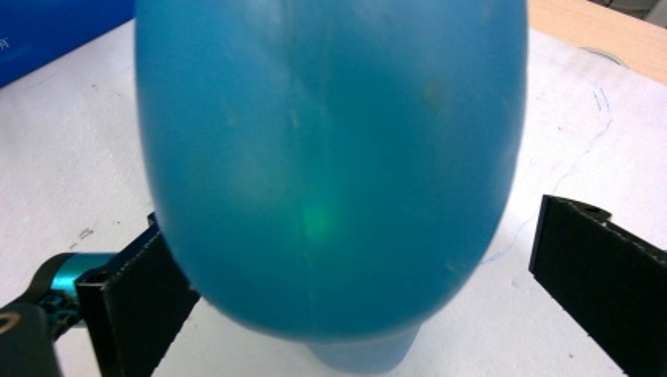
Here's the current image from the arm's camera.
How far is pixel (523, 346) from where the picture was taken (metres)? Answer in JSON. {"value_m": 0.16}
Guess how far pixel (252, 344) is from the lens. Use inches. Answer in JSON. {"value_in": 7}
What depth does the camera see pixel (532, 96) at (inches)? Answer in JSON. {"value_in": 9}
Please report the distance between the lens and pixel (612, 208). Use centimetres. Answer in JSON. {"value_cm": 19}
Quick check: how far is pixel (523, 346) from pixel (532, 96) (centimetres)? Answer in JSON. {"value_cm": 16}
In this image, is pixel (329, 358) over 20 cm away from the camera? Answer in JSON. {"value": false}
